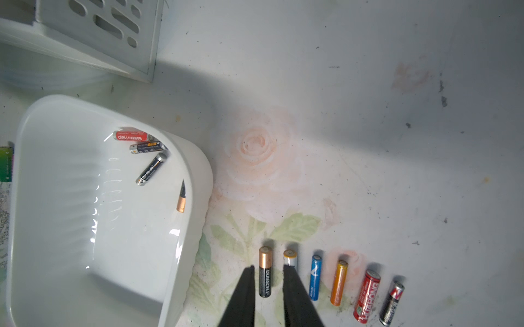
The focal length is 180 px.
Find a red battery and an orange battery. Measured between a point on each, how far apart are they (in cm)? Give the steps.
Red battery: at (121, 135), depth ≈ 20.1 cm
Orange battery: at (339, 282), depth ≈ 18.6 cm
Gap in the image plane ≈ 27.2 cm
Depth gap = 20.1 - 18.6 = 1.5 cm
Total distance = √(gap in the image plane² + depth gap²) = √(27.2² + 1.5²) = 27.2 cm
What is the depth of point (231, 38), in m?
0.183
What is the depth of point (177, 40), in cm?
19.2
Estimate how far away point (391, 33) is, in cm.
16.3
